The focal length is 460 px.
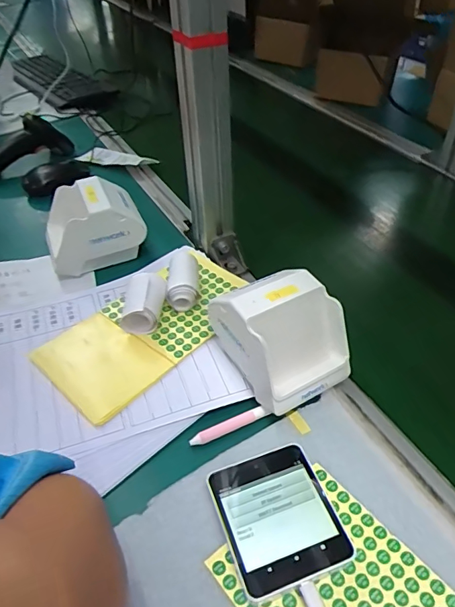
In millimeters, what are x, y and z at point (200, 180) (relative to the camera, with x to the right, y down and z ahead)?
(-32, -148, 557)

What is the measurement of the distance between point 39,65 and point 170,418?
1.152 metres

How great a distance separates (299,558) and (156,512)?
11.7cm

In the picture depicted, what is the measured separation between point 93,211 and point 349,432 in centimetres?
36.7

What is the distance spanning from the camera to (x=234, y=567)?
0.339 meters

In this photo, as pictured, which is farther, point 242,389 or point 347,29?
point 347,29

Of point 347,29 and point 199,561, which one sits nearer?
point 199,561

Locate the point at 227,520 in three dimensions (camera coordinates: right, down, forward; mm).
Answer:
(0, 162, 347)

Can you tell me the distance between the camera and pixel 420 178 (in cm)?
80.4

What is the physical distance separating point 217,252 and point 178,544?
35.0 cm

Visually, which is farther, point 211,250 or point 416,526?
point 211,250

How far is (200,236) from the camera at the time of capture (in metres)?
0.612

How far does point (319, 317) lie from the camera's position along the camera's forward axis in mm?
422

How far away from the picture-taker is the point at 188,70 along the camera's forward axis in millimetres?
447

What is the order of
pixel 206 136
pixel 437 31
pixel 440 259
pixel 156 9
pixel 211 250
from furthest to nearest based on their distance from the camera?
1. pixel 156 9
2. pixel 437 31
3. pixel 440 259
4. pixel 211 250
5. pixel 206 136

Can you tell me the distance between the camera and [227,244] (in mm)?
595

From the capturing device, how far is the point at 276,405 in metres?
0.410

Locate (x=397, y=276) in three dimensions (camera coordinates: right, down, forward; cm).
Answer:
(28.4, -4.5, 77.7)

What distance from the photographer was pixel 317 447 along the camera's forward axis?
410 millimetres

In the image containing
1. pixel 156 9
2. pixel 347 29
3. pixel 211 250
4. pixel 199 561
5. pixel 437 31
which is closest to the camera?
pixel 199 561

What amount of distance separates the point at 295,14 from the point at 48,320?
1.107 meters

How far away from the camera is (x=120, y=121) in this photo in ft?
3.124

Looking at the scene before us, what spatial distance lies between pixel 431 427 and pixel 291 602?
47.3 cm
